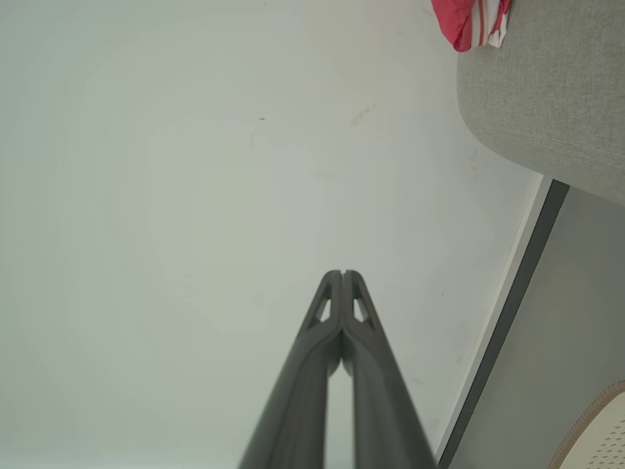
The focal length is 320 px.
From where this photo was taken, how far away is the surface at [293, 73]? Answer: 53.8 centimeters
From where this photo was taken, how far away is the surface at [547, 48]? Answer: 21.3 centimeters
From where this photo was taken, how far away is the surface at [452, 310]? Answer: 70.1 centimeters
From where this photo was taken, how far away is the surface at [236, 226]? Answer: 64.2 centimeters
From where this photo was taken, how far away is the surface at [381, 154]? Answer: 57.8 centimeters
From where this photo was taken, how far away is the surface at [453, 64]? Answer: 51.8 centimeters
